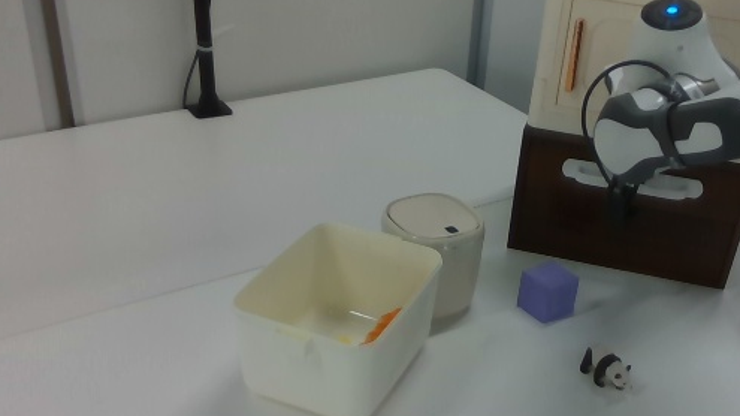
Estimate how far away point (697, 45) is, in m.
1.009
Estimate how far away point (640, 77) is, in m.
1.066
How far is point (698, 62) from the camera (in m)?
1.007
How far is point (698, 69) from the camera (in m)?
1.007
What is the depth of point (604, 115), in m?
1.013
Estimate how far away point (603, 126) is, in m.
1.013
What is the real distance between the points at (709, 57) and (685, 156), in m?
0.162
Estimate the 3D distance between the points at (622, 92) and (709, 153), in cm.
26.5
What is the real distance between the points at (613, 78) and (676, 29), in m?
0.173
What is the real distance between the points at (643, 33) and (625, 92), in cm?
10.2
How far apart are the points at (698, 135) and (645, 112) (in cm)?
9.5
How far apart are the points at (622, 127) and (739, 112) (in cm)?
17.1
